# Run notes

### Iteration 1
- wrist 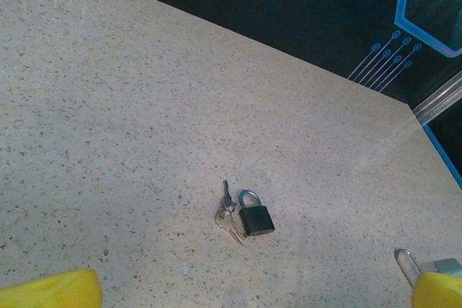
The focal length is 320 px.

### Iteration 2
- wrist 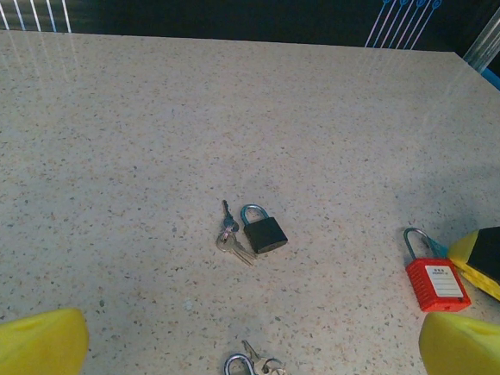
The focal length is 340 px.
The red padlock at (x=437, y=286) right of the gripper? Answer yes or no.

yes

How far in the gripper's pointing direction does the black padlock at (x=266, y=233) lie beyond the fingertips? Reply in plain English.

Still 195 millimetres.

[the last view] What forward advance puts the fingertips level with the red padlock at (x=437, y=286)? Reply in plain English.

About 167 millimetres along the axis.

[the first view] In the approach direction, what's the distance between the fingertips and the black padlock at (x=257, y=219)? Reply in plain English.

Looks like 198 millimetres.

